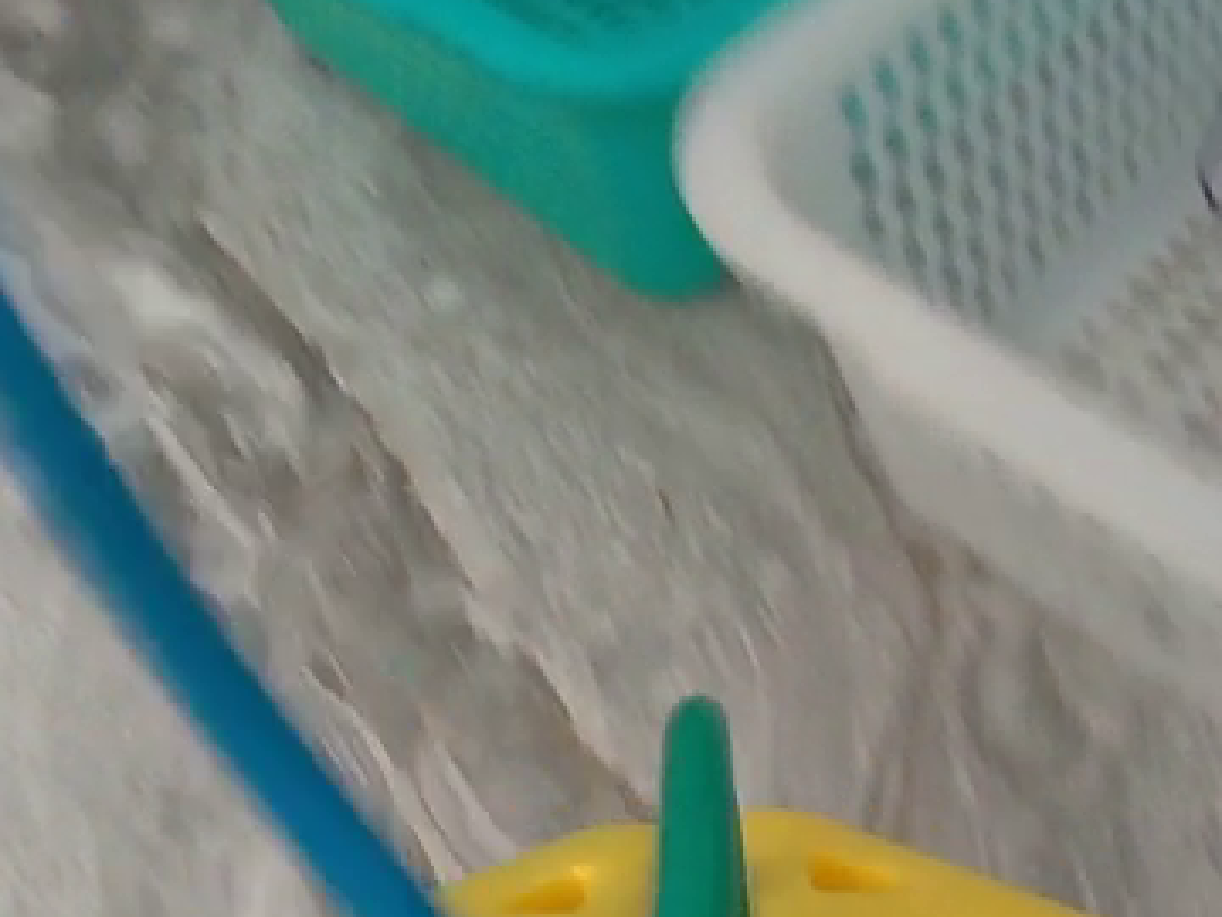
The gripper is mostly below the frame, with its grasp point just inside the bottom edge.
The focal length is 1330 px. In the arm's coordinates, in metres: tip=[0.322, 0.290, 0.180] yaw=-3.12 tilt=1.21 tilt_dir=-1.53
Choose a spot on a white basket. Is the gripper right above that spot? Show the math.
White basket: pixel (945, 154)
Spot straight below the gripper: (698, 880)
Offset right in the picture ≈ 0.050 m
Offset up in the picture ≈ 0.187 m
Picture right, in the arm's axes = (cos(yaw), sin(yaw)) = (cos(-3.12), sin(-3.12)) = (-1.000, -0.022)
Picture up, in the arm's axes = (-sin(yaw), cos(yaw)) = (0.022, -1.000)
Move = offset right * picture right + offset up * picture up = 0.050 * (-1.000, -0.022) + 0.187 * (0.022, -1.000) = (-0.046, -0.188) m
Target = tip + move = (0.322, 0.290) + (-0.046, -0.188) = (0.276, 0.102) m
Length of the move = sqrt((-0.046)^2 + (-0.188)^2) = 0.194 m
Lined up (within 0.02 m)? 0.194 >= 0.02, so no
